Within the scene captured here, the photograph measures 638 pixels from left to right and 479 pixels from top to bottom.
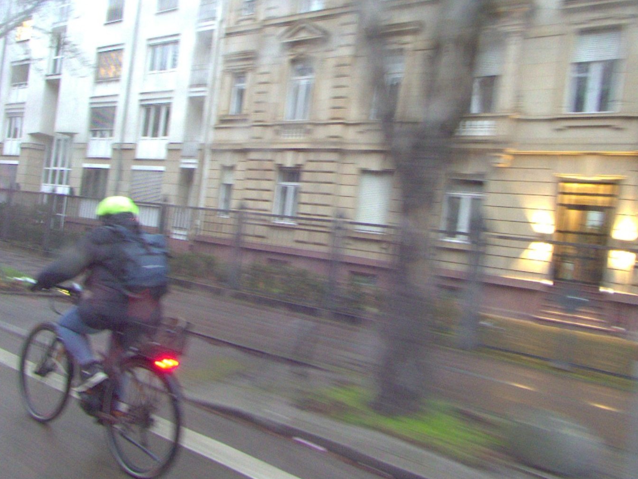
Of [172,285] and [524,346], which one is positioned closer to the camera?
[172,285]

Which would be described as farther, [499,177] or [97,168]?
[97,168]

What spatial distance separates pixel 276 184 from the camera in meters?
17.4

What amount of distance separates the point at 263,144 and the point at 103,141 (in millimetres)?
10268

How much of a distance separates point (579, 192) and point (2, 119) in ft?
100

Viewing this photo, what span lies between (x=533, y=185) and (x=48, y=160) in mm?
25117

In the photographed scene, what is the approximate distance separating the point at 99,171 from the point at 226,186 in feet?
25.9

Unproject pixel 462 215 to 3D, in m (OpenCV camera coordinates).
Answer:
(4.30, -0.68, 14.26)

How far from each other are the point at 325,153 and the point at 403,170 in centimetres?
1218

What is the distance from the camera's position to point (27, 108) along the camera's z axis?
25.9 meters

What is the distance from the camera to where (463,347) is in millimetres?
8055

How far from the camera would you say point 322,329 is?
8.55m

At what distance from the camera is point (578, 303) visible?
7.44 meters

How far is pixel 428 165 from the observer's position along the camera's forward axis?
14.2ft

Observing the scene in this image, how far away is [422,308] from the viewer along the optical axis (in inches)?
167

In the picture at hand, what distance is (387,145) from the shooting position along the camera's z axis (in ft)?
14.2

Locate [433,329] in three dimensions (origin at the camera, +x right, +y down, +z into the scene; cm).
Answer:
(104, 79, 429)

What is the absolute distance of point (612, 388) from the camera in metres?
6.78

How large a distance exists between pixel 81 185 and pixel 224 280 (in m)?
15.9

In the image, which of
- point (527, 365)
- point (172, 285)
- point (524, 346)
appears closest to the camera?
point (172, 285)

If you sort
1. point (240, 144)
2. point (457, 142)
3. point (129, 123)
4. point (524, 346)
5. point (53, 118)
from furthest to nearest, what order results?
point (53, 118) → point (129, 123) → point (240, 144) → point (524, 346) → point (457, 142)

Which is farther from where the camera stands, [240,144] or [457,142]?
[240,144]

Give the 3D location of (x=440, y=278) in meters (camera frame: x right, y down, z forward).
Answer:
(1.14, 0.35, 4.44)
